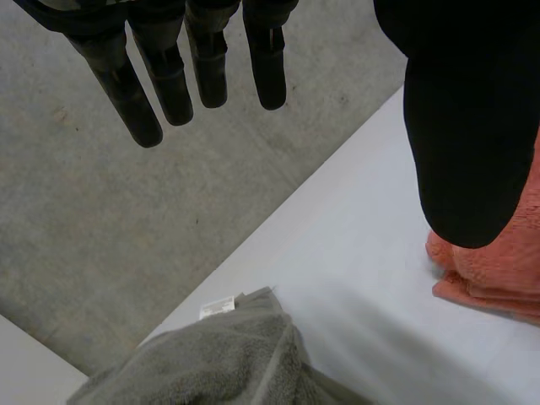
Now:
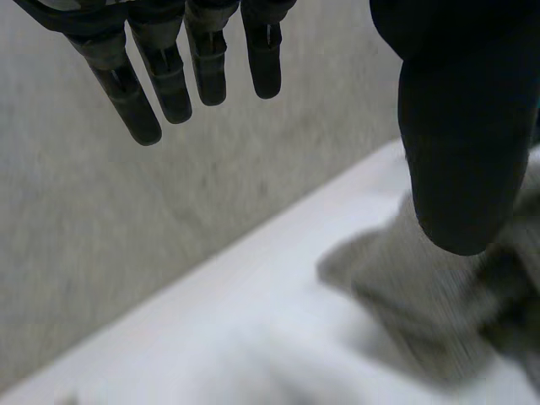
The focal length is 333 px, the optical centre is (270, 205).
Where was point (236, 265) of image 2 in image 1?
[338, 174]
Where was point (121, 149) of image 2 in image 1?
hidden
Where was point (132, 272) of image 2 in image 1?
[243, 201]
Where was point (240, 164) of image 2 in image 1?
[317, 81]
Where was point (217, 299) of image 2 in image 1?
[331, 203]
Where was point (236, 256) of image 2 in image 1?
[334, 168]
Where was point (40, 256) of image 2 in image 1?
[169, 200]
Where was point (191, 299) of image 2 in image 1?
[304, 210]
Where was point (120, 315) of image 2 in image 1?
[242, 239]
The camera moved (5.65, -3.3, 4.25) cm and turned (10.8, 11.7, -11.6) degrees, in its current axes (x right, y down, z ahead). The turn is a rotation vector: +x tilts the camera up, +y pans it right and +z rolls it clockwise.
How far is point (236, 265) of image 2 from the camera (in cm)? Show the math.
Same point in image 1: (338, 174)
Lens distortion: small
Without the rotation = (338, 174) rotated by (-10.8, -11.7, 11.6) degrees = (268, 244)
Disparity in x = 268 - 236 = 32 px
Pixels from centre = 268 - 270 = -2 px
Depth = (focal length × move right - pixels from centre × move ahead) / disparity = (333 × 5.65 - (-2) × 4.25) / 32 = (1881.45 - (-8.5)) / 32 = 1889.95 / 32 = 59.1 cm
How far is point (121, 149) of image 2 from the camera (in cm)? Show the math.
Same point in image 1: hidden, so can't triangulate
Depth ≈ 61.9 cm
